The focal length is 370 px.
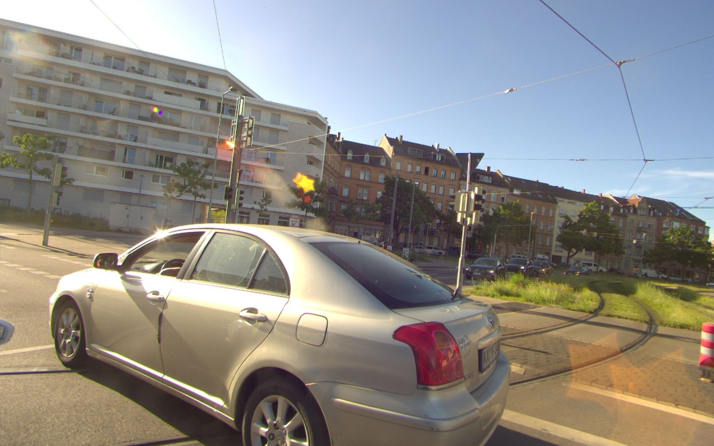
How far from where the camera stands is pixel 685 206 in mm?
27518

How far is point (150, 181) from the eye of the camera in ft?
157

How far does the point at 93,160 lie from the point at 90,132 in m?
3.22

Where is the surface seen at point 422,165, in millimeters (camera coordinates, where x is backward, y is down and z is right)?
(-76056, -13379, 13174)

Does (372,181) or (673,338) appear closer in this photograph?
(673,338)

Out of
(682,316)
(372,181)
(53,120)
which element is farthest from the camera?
(372,181)

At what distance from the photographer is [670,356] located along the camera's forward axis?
259 inches

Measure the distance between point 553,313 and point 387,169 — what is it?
2539 inches

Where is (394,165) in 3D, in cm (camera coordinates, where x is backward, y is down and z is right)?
(-7422, -1319, 730)

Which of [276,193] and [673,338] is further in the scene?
[276,193]

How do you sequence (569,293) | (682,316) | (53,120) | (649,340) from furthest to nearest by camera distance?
1. (53,120)
2. (569,293)
3. (682,316)
4. (649,340)

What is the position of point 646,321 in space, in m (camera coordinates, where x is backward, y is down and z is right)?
(-11.03, 2.56, 8.64)

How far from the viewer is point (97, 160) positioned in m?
45.6

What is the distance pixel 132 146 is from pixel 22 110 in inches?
484

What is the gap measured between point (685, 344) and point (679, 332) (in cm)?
211

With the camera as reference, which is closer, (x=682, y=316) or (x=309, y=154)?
(x=682, y=316)

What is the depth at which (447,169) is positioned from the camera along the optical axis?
78029 millimetres

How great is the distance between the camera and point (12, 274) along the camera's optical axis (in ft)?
25.7

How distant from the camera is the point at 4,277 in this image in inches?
291

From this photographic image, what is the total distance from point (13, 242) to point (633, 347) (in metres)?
21.9

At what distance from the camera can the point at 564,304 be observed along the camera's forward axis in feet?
40.1

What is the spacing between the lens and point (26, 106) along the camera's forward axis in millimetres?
43419

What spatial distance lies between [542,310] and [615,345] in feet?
12.2
